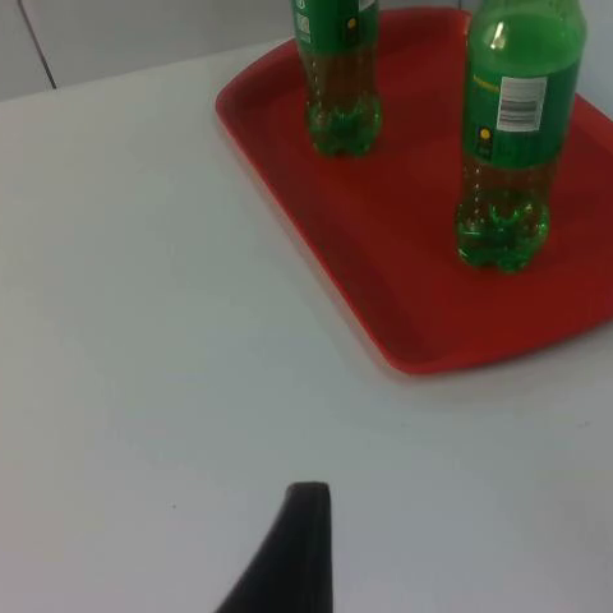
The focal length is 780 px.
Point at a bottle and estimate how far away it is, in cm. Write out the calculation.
Location: (526, 44)
Edge pixels: (464, 130), (564, 137)
Size in pixels = sqrt((564 - 464)^2 + (137 - 130)^2) = 100 px
True size ≈ 5.6 cm
Distance = focal length * true size / size in pixels = 780 * 5.6 / 100 = 43.7 cm
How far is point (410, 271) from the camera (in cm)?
54.1
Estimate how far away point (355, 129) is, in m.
0.61
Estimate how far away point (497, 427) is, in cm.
46.0
